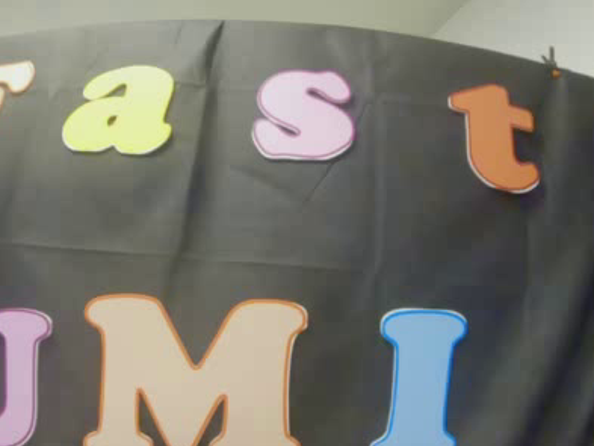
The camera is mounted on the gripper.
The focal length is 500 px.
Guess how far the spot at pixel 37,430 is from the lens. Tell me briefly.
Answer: The camera is 67cm from the spot at pixel 37,430.
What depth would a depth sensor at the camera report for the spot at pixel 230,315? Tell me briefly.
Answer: Looks like 79cm.
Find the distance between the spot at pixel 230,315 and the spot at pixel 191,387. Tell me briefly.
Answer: Roughly 15cm in a straight line.
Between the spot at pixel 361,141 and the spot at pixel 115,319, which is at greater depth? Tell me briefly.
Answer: The spot at pixel 361,141, I'd say.
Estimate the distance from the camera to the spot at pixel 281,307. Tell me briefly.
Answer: 80cm or so.
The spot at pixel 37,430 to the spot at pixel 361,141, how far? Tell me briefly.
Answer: About 85cm, straight-line.
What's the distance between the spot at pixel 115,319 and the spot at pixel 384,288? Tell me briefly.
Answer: They're about 47cm apart.
